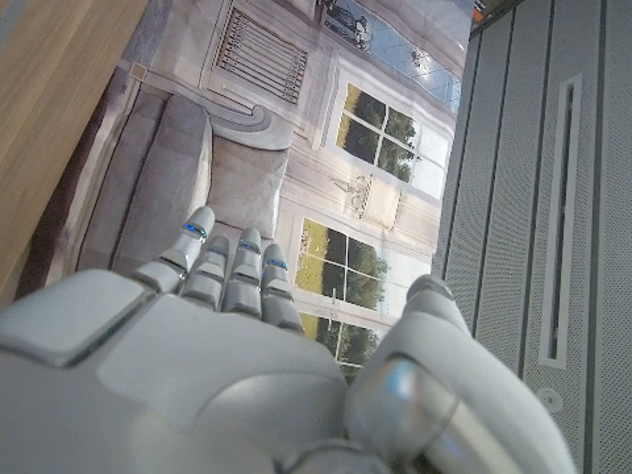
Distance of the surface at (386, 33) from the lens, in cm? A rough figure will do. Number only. 77
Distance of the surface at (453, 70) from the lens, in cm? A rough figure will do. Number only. 86
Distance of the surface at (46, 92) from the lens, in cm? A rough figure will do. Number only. 33
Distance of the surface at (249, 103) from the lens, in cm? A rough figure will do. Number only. 62
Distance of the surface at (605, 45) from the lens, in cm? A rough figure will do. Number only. 113
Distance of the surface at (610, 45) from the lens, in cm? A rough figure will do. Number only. 111
